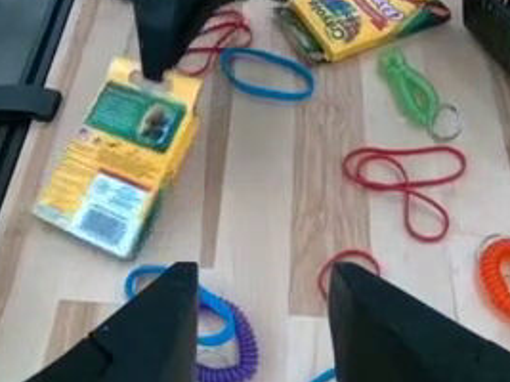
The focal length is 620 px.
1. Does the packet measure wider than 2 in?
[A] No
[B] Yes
B
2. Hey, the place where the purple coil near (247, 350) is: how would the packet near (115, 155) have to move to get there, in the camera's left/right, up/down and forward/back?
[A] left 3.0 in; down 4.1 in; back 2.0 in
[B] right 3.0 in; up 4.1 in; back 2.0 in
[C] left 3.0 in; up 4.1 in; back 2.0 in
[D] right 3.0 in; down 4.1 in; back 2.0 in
D
